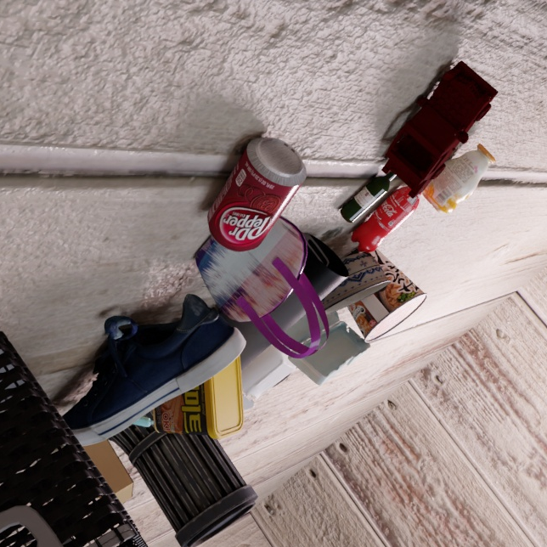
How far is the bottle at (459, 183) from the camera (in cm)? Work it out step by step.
Endpoints: (485, 148), (433, 207)
Actual span ≈ 11.5 cm
Span in the image = √((485 − 433)² + (207 − 148)²) = 79 px
Focal length ≈ 780 px
Depth = focal length × actual span / span in the image = 780 × 11.5 / 79 = 113.5 cm
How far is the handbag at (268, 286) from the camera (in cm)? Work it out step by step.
Endpoints: (277, 219), (312, 353)
Actual span ≈ 15.4 cm
Span in the image = √((312 − 277)² + (353 − 219)²) = 138 px
Depth = focal length × actual span / span in the image = 780 × 15.4 / 138 = 87.0 cm
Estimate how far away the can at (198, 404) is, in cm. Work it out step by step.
Endpoints: (154, 428), (241, 374)
Actual span ≈ 13.5 cm
Span in the image = √((241 − 154)² + (428 − 374)²) = 102 px
Depth = focal length × actual span / span in the image = 780 × 13.5 / 102 = 103.2 cm
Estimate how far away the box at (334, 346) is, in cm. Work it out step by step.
Endpoints: (294, 365), (346, 323)
Actual span ≈ 10.3 cm
Span in the image = √((346 − 294)² + (365 − 323)²) = 67 px
Depth = focal length × actual span / span in the image = 780 × 10.3 / 67 = 119.9 cm
